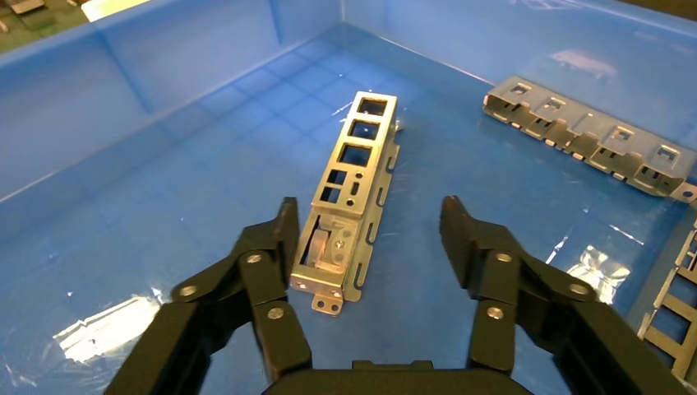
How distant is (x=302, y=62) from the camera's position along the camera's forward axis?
0.306 metres

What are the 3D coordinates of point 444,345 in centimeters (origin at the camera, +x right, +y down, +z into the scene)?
(4.3, 6.5, 16.1)

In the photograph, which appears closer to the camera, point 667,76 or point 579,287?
point 579,287

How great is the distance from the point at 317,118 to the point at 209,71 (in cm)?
9.8

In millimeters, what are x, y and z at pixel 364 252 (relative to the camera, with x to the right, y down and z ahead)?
(8, 26, 186)

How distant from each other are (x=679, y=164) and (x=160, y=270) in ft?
0.949

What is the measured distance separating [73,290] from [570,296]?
22.7 centimetres

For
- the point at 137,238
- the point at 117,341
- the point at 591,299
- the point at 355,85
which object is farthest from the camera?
the point at 355,85

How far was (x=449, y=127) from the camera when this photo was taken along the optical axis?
0.246 metres

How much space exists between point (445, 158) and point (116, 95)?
225mm

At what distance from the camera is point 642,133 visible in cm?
20.9

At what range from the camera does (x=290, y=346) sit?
0.082m

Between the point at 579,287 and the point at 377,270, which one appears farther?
the point at 377,270

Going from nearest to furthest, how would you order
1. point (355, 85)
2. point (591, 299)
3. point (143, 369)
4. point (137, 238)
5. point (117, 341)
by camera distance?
point (143, 369) < point (591, 299) < point (117, 341) < point (137, 238) < point (355, 85)

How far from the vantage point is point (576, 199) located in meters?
0.203

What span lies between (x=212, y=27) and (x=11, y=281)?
20.5 cm

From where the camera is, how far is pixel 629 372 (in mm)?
75

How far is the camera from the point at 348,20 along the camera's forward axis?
0.342 meters

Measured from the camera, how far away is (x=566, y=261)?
181 mm

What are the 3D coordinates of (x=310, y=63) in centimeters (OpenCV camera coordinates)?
(-3.3, -11.8, 30.6)

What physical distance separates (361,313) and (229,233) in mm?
88

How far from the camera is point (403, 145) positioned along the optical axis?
0.780 feet

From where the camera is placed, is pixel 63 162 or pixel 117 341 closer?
pixel 117 341
